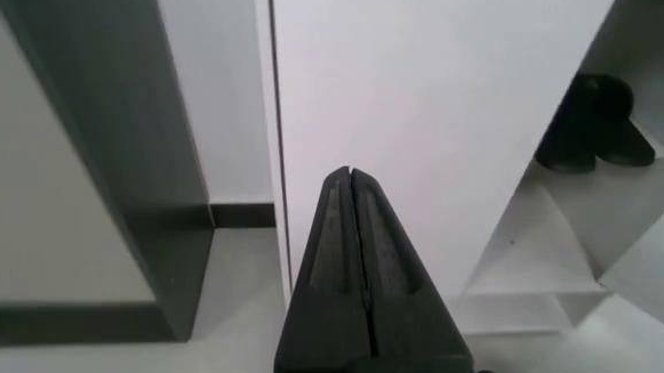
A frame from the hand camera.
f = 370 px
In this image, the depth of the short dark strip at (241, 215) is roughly 29 in.
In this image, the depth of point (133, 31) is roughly 16 in.
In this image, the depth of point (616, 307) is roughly 26 in.
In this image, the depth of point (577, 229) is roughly 23 in.
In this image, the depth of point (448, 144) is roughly 13 in.
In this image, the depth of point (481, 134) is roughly 13 in.
